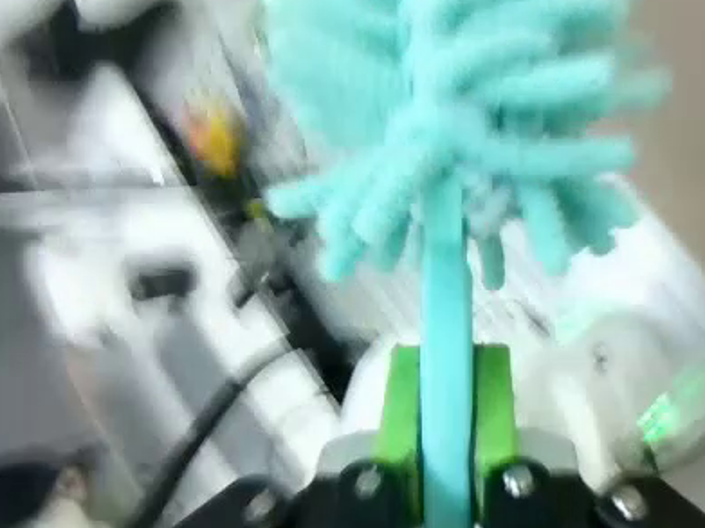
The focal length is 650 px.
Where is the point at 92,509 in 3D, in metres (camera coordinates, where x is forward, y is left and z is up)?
(1.445, 0.646, -0.599)

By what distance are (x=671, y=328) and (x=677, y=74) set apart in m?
0.298

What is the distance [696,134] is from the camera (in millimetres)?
519

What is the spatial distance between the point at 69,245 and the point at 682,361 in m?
1.202

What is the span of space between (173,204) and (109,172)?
18.5cm

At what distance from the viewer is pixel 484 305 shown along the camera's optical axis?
82.7 centimetres

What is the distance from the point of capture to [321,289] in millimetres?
1010

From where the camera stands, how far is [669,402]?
676 mm

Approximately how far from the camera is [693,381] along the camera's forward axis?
659mm

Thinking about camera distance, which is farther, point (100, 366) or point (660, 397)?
point (100, 366)

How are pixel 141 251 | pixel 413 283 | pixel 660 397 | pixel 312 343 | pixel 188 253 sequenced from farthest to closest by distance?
pixel 141 251, pixel 188 253, pixel 312 343, pixel 413 283, pixel 660 397

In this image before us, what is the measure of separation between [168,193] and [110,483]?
0.749 m

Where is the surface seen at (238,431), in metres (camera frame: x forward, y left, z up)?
(1.013, 0.185, -0.267)

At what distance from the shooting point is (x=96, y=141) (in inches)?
46.90

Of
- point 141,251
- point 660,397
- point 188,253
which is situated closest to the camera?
point 660,397

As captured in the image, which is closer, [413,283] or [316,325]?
[413,283]

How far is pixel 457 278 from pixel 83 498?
1.596m

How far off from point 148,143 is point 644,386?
34.63 inches

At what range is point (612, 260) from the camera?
2.331 ft

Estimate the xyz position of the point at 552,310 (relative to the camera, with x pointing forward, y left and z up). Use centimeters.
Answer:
(76.4, -24.1, -5.9)

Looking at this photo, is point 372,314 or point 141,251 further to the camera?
point 141,251

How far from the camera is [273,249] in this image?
39.28 inches

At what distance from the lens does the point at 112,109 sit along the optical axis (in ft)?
3.818
